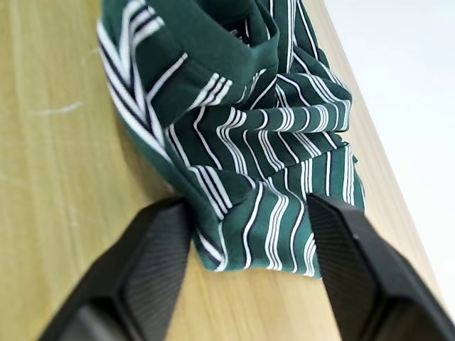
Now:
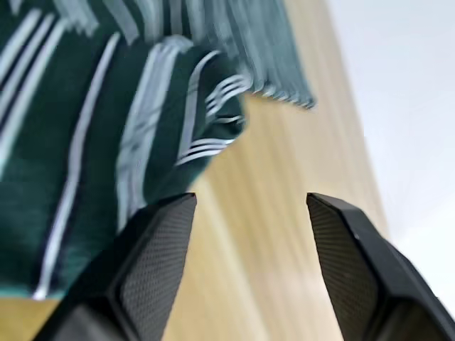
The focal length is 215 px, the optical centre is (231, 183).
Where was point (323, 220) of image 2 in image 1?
on the gripper
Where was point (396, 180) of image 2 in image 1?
out of view
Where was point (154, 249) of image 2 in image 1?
on the gripper
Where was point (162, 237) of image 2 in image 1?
on the gripper
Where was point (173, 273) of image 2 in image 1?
on the gripper
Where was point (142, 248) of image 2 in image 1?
on the gripper
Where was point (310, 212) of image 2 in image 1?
on the gripper
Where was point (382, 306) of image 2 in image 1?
on the gripper
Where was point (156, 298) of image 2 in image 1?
on the gripper
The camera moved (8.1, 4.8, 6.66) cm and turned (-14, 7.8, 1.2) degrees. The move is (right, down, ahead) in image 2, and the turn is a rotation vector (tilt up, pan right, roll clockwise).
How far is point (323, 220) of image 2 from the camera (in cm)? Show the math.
In image 1: it moves with the camera, so can't triangulate
Depth by eye ≈ 8.3 cm
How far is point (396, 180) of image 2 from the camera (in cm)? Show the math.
In image 1: out of view, so can't triangulate
Depth by eye ≈ 52.2 cm
